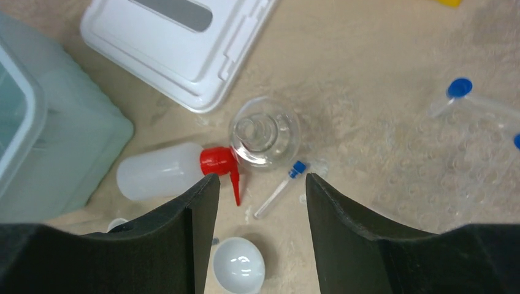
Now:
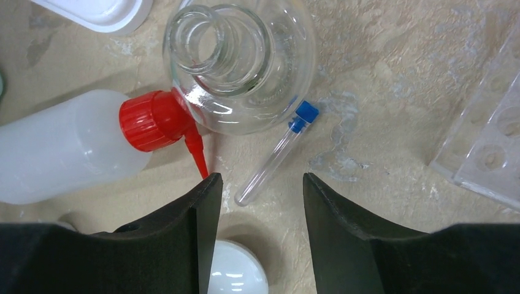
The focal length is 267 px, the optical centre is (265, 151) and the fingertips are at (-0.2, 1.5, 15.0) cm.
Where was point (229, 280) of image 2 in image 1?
[240, 267]
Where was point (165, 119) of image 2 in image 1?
[223, 161]
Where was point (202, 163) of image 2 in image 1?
[237, 190]
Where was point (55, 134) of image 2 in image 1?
[166, 162]
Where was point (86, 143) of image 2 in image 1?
[181, 168]
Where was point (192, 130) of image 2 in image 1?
[235, 169]
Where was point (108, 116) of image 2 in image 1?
[194, 156]
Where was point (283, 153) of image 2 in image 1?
[284, 189]
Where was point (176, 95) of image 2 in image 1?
[231, 149]
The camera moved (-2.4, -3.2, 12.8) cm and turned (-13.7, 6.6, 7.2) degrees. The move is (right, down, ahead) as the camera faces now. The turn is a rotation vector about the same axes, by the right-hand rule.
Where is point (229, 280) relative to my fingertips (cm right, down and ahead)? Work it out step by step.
Same point in image 1: (240, 267)
Lens distortion: small
Without the rotation = (240, 267) rotated by (13.7, -6.6, -7.2) degrees = (222, 202)
Shift in y = 202 - 280 = -78 px
Pixels from centre = 202 - 151 = 51 px
Depth = (focal length · move down - pixels from centre · move ahead) / shift = (267 · (-3.2) - 51 · 12.8) / (-78) = (-854.4 - 652.8) / (-78) = -1507.2 / (-78) = 19.3 cm
Right of the camera = (x - centre x) · depth / focal length = (229 - 265) · 19.3 / 267 = -2.6 cm
Down from the camera = (y - centre y) · depth / focal length = (280 - 151) · 19.3 / 267 = 9.3 cm
Offset = (right, down, depth) - fingertips = (-2.6, 9.3, 19.3) - (-0.2, 1.5, 15.0) = (-2.4, 7.8, 4.3) cm
Is that point where the fingertips would close? no
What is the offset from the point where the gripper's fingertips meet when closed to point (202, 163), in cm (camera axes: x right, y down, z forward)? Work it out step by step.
Same point in image 1: (237, 190)
Lens distortion: small
Without the rotation = (237, 190) rotated by (13.7, -6.6, -7.2) degrees = (207, 131)
Shift in y = 131 - 163 = -32 px
Pixels from centre = 131 - 151 = -20 px
Depth = (focal length · move down - pixels from centre · move ahead) / shift = (267 · (-3.2) - (-20) · 12.8) / (-32) = (-854.4 - (-256)) / (-32) = -598.4 / (-32) = 18.7 cm
Right of the camera = (x - centre x) · depth / focal length = (202 - 265) · 18.7 / 267 = -4.4 cm
Down from the camera = (y - centre y) · depth / focal length = (163 - 151) · 18.7 / 267 = 0.8 cm
Offset = (right, down, depth) - fingertips = (-4.4, 0.8, 18.7) - (-0.2, 1.5, 15.0) = (-4.2, -0.7, 3.7) cm
Is that point where the fingertips would close? no
